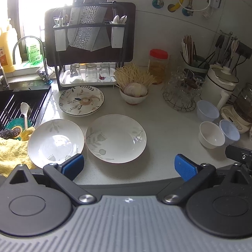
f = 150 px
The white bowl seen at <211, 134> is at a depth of 20.1 in.
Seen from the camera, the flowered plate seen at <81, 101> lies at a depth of 21.9 in.
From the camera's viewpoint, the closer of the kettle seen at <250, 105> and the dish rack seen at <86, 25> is the dish rack.
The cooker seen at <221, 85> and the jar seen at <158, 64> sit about 12.7 in from each other.
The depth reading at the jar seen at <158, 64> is 25.5 in.
